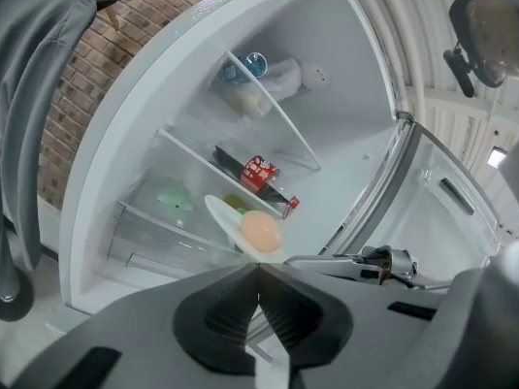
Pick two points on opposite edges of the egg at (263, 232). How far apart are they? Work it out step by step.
Real size ≈ 5.5 cm
Edges: (245, 214), (278, 247)
Size in the image = √((278 − 245)² + (247 − 214)²) = 47 px
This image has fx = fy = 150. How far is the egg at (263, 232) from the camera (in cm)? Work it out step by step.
Depth = focal length × real size ÷ size in the image = 150 × 5.5 ÷ 47 = 17.6 cm
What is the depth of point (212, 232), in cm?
40.3
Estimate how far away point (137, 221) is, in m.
0.246
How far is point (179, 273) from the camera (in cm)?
33.3
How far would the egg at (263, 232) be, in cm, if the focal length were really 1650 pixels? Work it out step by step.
Depth = focal length × real size ÷ size in the image = 1650 × 5.5 ÷ 47 = 193.1 cm
